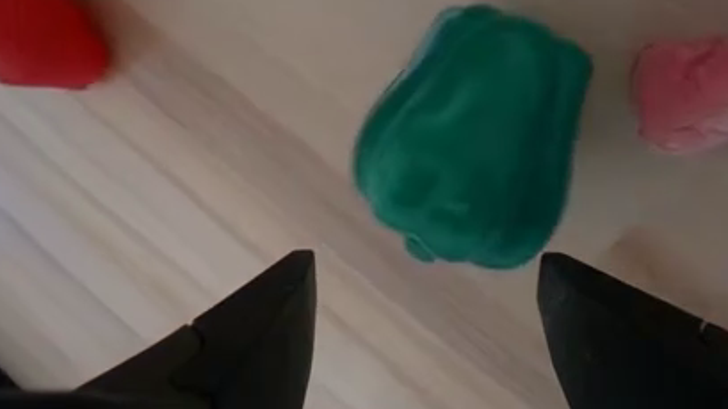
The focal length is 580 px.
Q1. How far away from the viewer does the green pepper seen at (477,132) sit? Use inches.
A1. 4.1 in.

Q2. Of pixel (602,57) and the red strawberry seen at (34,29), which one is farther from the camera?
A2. The red strawberry seen at (34,29).

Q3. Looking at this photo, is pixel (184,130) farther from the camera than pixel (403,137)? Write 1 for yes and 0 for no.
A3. 1

